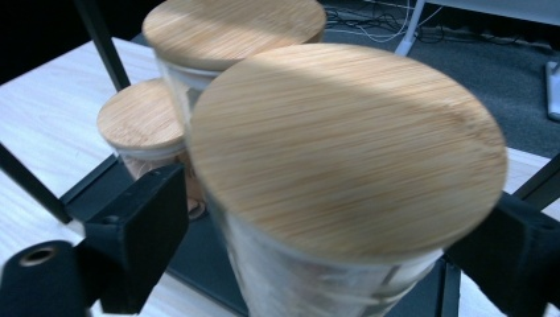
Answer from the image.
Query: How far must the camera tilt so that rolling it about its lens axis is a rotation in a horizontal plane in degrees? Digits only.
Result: 42
